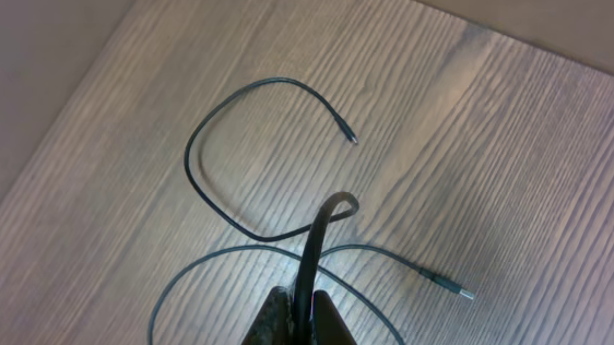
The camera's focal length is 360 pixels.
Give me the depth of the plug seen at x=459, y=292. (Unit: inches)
12.7

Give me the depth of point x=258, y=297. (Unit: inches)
13.8

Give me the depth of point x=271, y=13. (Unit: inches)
16.4

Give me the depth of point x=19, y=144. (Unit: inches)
16.1

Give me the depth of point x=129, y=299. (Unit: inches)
14.5

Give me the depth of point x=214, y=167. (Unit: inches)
15.2

